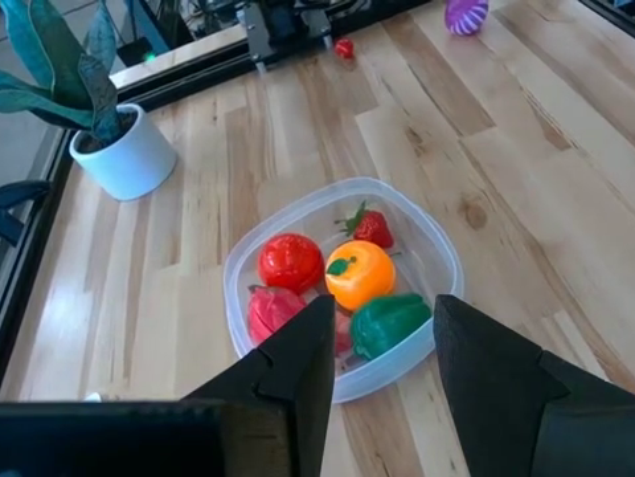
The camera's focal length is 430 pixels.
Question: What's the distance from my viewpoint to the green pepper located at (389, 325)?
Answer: 0.270 metres

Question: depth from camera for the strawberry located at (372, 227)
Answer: 0.354 metres

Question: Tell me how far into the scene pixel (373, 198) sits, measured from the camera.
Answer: 0.409 metres

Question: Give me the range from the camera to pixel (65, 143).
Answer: 0.664 metres

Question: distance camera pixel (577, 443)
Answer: 0.048 metres

